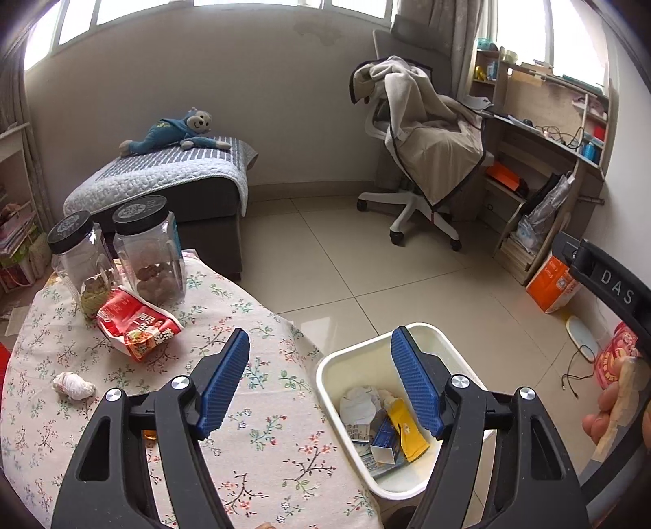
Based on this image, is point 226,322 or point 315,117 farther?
point 315,117

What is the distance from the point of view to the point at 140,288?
0.33 m

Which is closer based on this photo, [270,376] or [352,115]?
[270,376]

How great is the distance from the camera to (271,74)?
2.868ft

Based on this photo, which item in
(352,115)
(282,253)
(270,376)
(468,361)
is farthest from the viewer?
(352,115)

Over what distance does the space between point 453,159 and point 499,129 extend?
0.79 m

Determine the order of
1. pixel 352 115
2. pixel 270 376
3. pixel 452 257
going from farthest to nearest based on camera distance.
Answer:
pixel 352 115, pixel 452 257, pixel 270 376

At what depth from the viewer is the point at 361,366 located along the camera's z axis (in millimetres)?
376

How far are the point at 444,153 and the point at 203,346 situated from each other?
899mm

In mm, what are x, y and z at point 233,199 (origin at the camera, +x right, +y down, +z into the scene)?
(-219, -177, 592)

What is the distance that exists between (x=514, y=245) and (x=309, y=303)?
41.38 inches

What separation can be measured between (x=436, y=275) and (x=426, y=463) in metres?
0.73

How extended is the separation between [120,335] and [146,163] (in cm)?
58.0

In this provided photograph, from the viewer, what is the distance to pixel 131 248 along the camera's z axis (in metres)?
0.28

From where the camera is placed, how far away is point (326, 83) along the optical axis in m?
0.98

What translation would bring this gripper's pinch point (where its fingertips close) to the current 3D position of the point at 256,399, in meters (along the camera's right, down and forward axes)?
(-0.078, 0.123, 0.139)

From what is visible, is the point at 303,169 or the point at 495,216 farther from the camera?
the point at 495,216

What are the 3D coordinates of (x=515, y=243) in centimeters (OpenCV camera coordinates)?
(97.4, -13.2, 97.0)

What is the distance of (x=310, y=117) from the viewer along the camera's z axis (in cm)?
108.2

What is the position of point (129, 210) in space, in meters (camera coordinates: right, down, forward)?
(-0.285, -0.089, 0.289)

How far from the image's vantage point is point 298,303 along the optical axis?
2.482 ft

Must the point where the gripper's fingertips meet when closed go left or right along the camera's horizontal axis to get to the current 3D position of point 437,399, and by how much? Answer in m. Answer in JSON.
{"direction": "right", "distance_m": 0.038}

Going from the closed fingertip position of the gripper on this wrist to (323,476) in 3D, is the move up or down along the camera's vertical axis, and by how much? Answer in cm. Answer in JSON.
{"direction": "down", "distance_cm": 18.8}

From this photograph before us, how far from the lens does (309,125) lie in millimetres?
1106

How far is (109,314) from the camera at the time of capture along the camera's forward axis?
260 mm

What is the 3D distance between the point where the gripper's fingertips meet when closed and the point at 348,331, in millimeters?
587

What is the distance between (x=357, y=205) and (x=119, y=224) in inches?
46.59
